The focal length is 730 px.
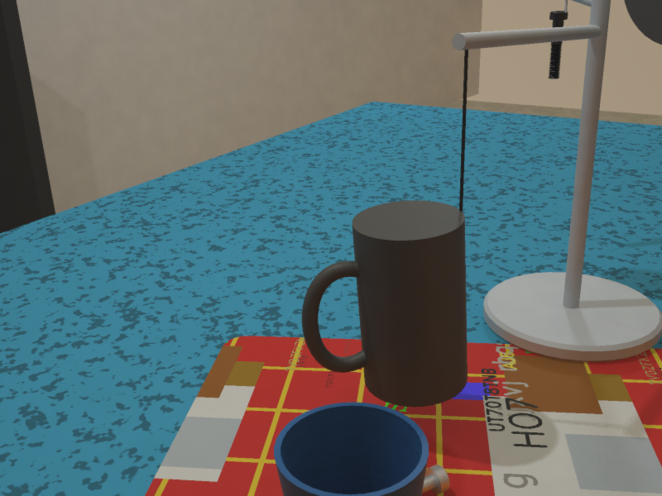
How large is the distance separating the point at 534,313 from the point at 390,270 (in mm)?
224

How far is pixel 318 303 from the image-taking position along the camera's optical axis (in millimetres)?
438

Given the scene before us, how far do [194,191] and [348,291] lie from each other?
15.12 inches

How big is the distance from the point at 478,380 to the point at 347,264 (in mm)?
160

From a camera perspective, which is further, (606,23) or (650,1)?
(606,23)

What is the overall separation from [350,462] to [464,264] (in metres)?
0.138

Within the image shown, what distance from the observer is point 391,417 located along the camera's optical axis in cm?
35.2

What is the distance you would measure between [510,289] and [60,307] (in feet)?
1.319

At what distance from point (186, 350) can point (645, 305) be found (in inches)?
14.71

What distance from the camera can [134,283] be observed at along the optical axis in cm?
70.6

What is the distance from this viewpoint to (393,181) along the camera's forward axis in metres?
0.993

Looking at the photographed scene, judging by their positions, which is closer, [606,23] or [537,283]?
[606,23]

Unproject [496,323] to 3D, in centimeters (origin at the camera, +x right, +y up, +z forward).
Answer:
(13.2, -6.0, 58.2)

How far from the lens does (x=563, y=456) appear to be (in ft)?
1.463

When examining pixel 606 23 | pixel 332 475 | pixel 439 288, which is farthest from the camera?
pixel 606 23

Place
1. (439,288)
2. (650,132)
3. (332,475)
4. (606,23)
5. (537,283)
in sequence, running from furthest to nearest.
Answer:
(650,132) → (537,283) → (606,23) → (439,288) → (332,475)

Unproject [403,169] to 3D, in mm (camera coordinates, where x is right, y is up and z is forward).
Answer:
(104, 113, 1048)

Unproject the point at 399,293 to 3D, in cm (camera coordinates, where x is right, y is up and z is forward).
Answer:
(3.9, -2.6, 41.8)

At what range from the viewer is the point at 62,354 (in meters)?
0.584

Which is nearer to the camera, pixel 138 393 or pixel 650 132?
pixel 138 393

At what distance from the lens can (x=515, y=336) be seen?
56.5 centimetres

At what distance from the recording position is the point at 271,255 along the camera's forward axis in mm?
763

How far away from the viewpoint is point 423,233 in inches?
16.19
